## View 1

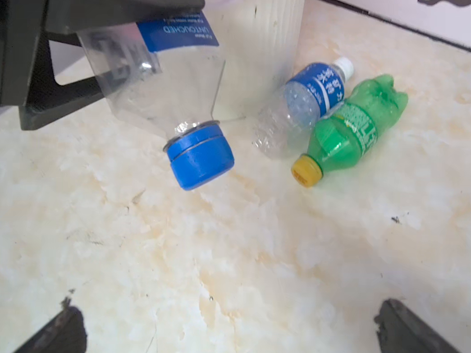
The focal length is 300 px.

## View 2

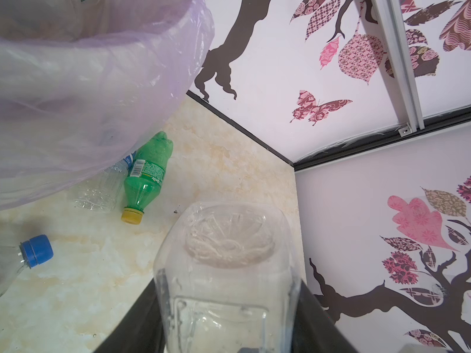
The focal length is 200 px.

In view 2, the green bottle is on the left.
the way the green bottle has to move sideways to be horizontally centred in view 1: left.
